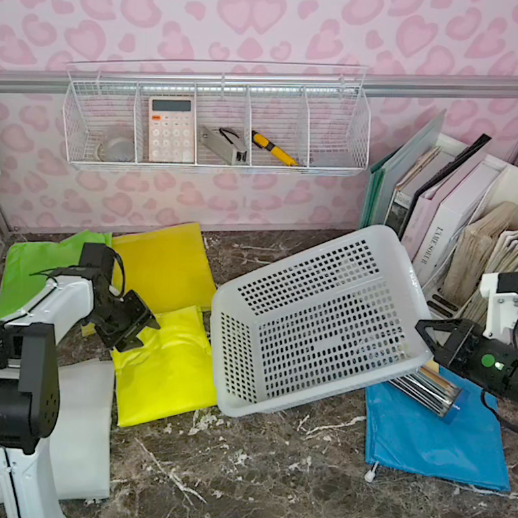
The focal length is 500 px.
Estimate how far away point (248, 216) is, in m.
1.256
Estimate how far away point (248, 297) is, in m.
0.953
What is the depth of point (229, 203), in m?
1.222
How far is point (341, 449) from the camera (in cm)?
88.7
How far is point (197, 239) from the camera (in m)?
1.201
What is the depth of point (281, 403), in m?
0.768
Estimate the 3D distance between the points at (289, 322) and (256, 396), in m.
0.156
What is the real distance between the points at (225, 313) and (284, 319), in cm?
11.4
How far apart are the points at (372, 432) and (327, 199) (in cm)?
55.8
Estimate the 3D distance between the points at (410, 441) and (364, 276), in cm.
29.5
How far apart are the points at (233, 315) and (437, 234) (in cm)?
40.9
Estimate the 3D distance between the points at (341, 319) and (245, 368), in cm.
19.2
